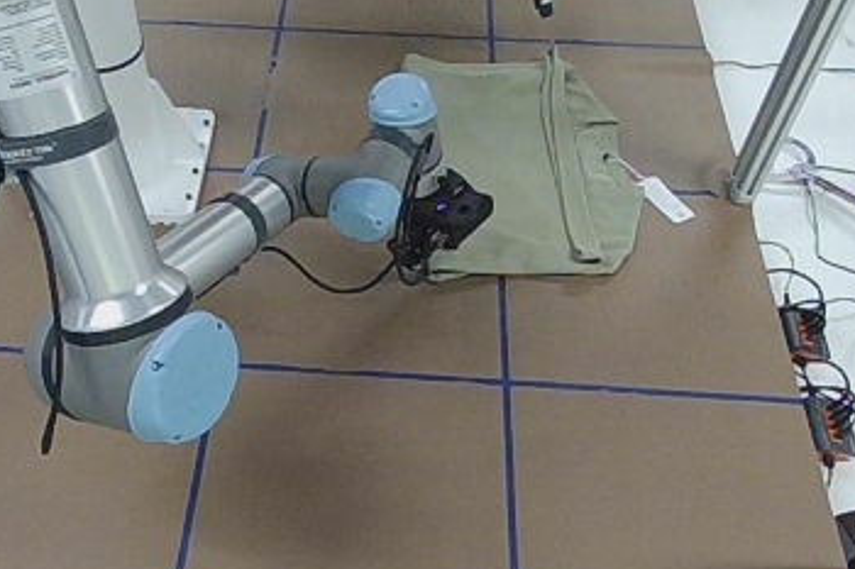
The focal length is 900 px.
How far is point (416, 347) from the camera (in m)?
1.270
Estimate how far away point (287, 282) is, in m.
1.343
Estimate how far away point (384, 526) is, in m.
1.112
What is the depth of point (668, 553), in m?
1.092
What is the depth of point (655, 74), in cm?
163.2
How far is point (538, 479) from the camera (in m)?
1.150
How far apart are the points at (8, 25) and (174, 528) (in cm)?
64.2
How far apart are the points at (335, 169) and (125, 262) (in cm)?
39.6
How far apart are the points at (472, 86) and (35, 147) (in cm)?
108.8
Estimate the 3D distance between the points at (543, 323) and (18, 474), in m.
0.748
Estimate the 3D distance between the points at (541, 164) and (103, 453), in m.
0.842
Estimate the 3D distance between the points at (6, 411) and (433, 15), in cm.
111.5
